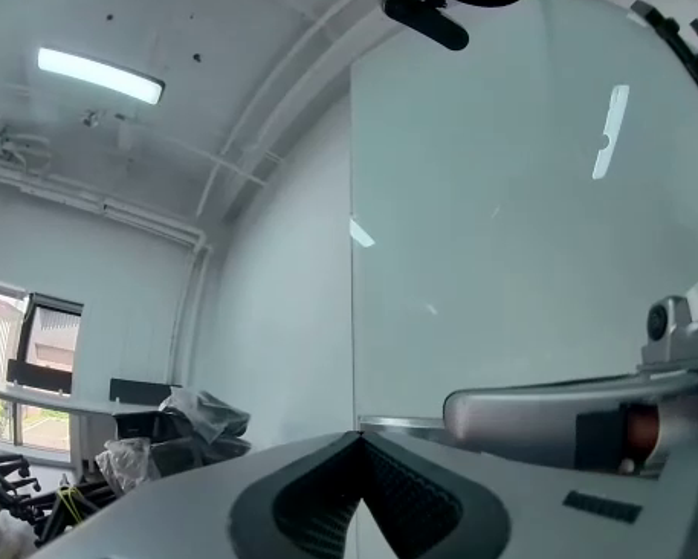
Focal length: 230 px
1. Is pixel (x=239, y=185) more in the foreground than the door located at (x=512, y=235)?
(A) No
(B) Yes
(A) No
